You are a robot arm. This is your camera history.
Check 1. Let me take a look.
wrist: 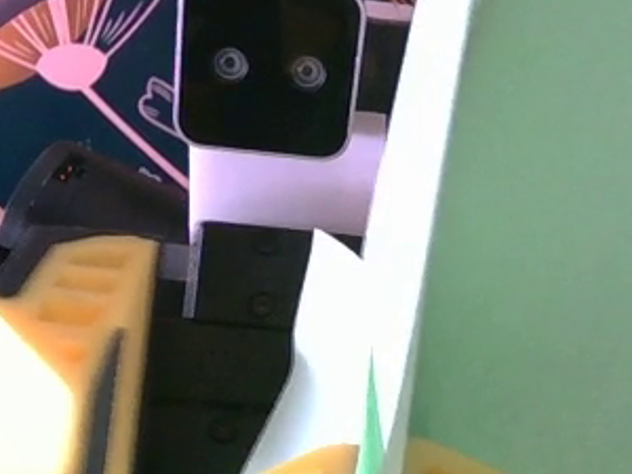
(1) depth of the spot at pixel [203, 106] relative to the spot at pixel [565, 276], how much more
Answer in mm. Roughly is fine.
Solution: 61 millimetres behind.
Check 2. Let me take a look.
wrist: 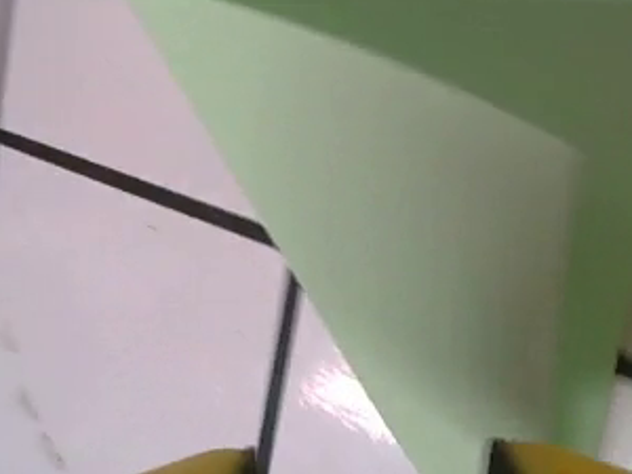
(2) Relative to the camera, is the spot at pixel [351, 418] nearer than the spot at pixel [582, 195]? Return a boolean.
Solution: false
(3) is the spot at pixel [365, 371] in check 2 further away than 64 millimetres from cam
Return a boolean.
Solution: true
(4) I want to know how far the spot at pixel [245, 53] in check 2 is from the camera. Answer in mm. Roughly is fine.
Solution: Approximately 161 millimetres.
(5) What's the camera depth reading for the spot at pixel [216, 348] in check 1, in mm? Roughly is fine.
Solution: Approximately 202 millimetres.
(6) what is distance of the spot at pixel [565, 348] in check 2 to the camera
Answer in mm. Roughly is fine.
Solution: Estimated at 129 millimetres.
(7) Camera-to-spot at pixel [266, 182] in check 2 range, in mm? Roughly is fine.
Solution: Somewhere near 163 millimetres.
